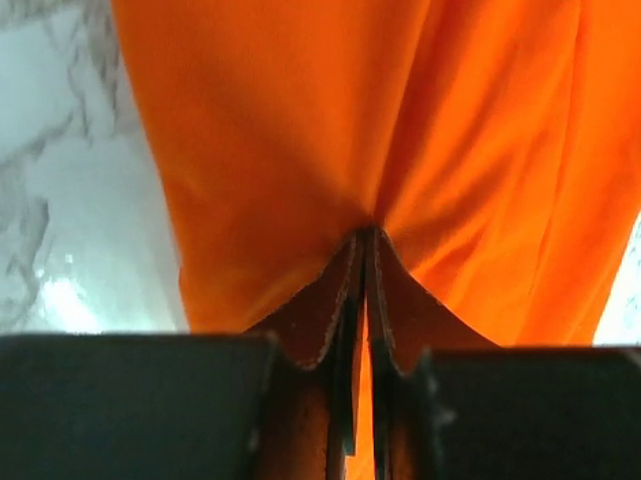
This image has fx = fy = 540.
Do you need to move left to be aligned with the orange cloth at (456, 44)? Write 1 for yes and 0 for no. 0
Please estimate how far the orange cloth at (456, 44) lies ahead of the gripper tips along its pointing axis. Measure in centimetres. 2.6 centimetres
